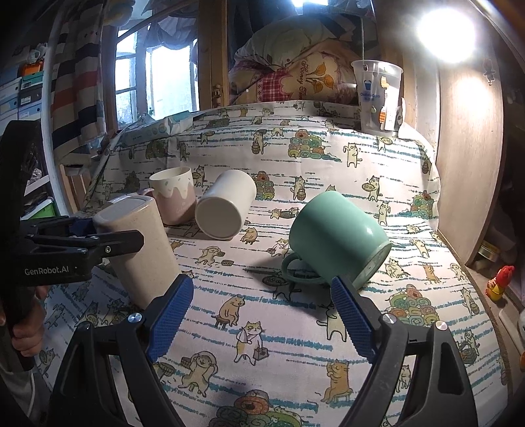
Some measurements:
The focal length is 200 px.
does moving the beige tumbler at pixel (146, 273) to the plain white mug at pixel (221, 211) mean bringing it closer to the camera or farther from the camera?
farther
Does the plain white mug at pixel (221, 211) span more than 0.055 m in width?
Yes.
which way does the beige tumbler need to move to get to the green mug at pixel (332, 235)? left or right?
right
Which side is the green mug at pixel (332, 235) on compared to the plain white mug at pixel (221, 211) in the image, right or left?
right
The green mug at pixel (332, 235) doesn't move. Which way, right or left, does the pink mug at pixel (172, 190) need to travel in the image to reach it?
right
For moving the beige tumbler to the pink mug at pixel (172, 190), state the direction in the image: up or down.
up
To be at the plain white mug at pixel (221, 211), must the green mug at pixel (332, 235) go farther from the camera or closer to it?
farther
